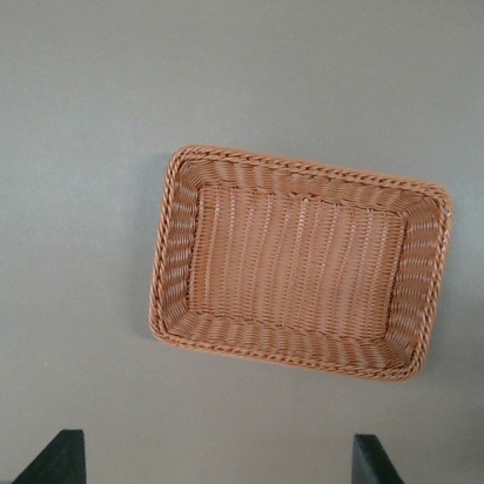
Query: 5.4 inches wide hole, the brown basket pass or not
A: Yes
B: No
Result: B
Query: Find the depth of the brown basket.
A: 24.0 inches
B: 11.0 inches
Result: A
